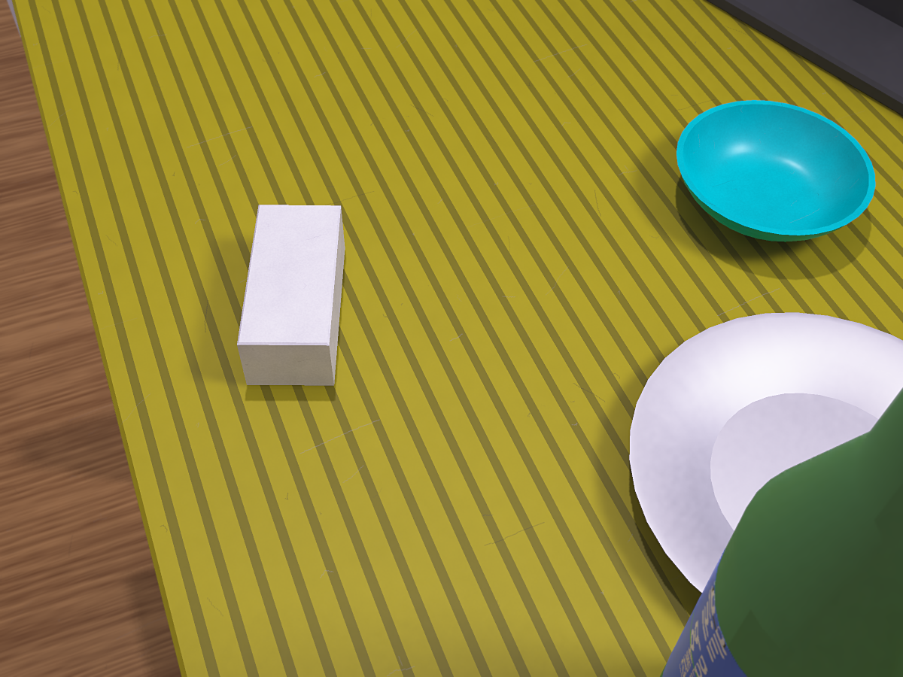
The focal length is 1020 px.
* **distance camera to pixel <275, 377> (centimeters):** 43
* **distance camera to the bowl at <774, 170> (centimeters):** 51
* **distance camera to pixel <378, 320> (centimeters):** 45
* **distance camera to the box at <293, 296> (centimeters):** 42
